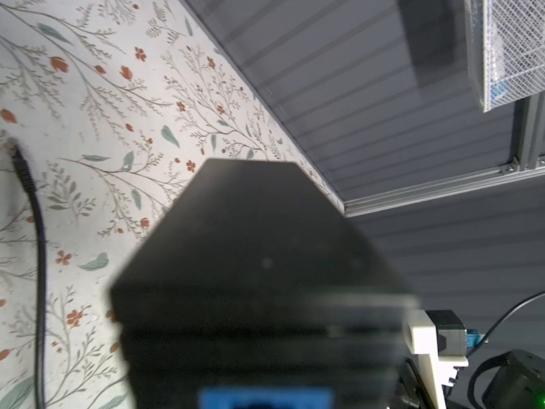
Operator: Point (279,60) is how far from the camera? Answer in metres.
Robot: 0.568 m.
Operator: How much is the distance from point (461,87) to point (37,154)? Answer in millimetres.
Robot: 708 mm.
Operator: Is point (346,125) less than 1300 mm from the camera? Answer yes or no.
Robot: Yes.
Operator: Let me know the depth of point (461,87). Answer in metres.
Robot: 0.599 m.
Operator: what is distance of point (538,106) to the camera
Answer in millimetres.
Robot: 597 mm.
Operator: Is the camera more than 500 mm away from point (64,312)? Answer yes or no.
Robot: No.
